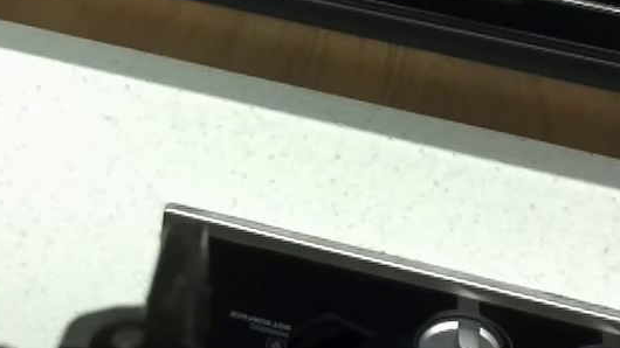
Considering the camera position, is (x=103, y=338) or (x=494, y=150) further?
(x=494, y=150)

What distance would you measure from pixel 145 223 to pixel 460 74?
0.207 meters

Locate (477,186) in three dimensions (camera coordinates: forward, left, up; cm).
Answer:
(41.3, -7.9, -0.6)

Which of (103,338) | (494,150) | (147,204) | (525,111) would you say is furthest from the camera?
(525,111)

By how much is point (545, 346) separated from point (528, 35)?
191mm

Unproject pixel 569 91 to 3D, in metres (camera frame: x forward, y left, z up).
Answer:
(0.521, -0.155, 0.050)

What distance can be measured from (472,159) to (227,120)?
4.64 inches

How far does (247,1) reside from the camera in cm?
53.8

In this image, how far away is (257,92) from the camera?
421 mm

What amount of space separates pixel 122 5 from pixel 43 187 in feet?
0.423

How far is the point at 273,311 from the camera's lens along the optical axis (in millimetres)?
476

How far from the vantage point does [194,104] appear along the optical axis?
41.4 cm

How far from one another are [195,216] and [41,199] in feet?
0.293

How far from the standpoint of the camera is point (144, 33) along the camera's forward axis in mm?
495

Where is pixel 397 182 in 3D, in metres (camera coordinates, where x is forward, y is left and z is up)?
(0.420, -0.042, -0.004)

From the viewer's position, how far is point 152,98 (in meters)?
0.416

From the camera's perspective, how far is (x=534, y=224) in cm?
42.1

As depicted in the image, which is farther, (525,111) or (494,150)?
(525,111)

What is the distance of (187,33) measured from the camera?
504 mm

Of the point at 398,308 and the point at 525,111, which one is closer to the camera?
the point at 398,308

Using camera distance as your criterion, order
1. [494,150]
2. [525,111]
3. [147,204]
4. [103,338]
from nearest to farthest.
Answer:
[103,338]
[494,150]
[147,204]
[525,111]

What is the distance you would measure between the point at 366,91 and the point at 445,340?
0.141m

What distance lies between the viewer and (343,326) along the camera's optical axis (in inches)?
18.65
